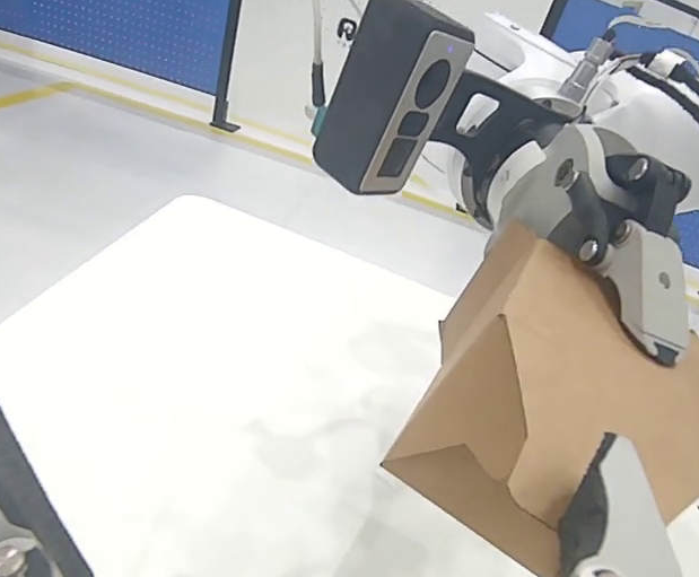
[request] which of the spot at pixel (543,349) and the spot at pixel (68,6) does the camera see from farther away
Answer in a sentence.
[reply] The spot at pixel (68,6) sits farther back.
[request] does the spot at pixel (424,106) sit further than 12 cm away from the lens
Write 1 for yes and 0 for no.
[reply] 1
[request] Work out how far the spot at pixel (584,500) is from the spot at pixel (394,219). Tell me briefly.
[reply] Best guess: 266.8 cm.
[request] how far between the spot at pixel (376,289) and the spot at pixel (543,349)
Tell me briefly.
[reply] About 45.9 cm, straight-line.
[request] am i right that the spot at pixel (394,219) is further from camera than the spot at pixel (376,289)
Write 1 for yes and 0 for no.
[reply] 1
